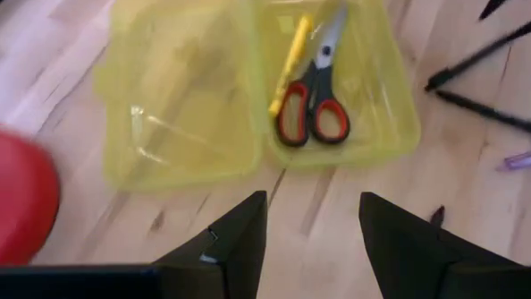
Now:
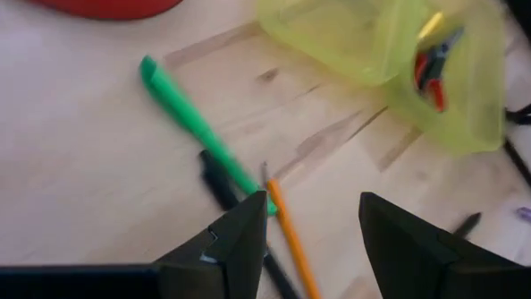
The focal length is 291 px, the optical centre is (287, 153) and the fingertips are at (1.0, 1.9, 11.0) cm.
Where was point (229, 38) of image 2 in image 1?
[108, 216]
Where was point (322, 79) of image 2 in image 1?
[207, 189]
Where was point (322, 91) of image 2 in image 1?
[212, 201]
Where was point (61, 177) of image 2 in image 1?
out of view
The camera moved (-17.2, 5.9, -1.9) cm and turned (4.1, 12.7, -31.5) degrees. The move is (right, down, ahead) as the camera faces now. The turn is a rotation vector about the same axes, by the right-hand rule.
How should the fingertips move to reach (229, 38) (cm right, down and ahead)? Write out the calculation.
Same point in image 1: (108, 216)
Lens distortion: small
Without the rotation = (108, 216) rotated by (-4.1, -12.7, 31.5) degrees = (-11, 107)
Disparity in x = -11 - 229 = -240 px
Pixels from centre = -11 - 287 = -298 px
Depth = (focal length * move right - pixels from centre * move ahead) / disparity = (291 * (-17.2) - (-298) * (-1.9)) / (-240) = (-5005.2 - 566.2) / (-240) = -5571.4 / (-240) = 23.2 cm
Right of the camera ≈ -4.7 cm
Down from the camera ≈ -9.3 cm
From the fingertips = (right, down, depth) - fingertips = (-4.7, -9.3, 23.2) - (1.0, 1.9, 11.0) = (-5.7, -11.2, 12.2) cm
Is that point where the fingertips would close? no
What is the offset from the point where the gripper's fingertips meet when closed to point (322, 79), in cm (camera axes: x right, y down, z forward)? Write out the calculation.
Same point in image 1: (207, 189)
Lens distortion: small
Without the rotation = (207, 189) rotated by (-4.1, -12.7, 31.5) degrees = (120, 143)
Disparity in x = 120 - 322 = -202 px
Pixels from centre = 120 - 287 = -167 px
Depth = (focal length * move right - pixels from centre * move ahead) / disparity = (291 * (-17.2) - (-167) * (-1.9)) / (-202) = (-5005.2 - 317.3) / (-202) = -5322.5 / (-202) = 26.3 cm
Right of the camera = (x - centre x) * depth / focal length = (322 - 287) * 26.3 / 291 = 3.2 cm
Down from the camera = (y - centre y) * depth / focal length = (79 - 153) * 26.3 / 291 = -6.7 cm
From the fingertips = (right, down, depth) - fingertips = (3.2, -6.7, 26.3) - (1.0, 1.9, 11.0) = (2.2, -8.6, 15.3) cm
Is that point where the fingertips would close? no
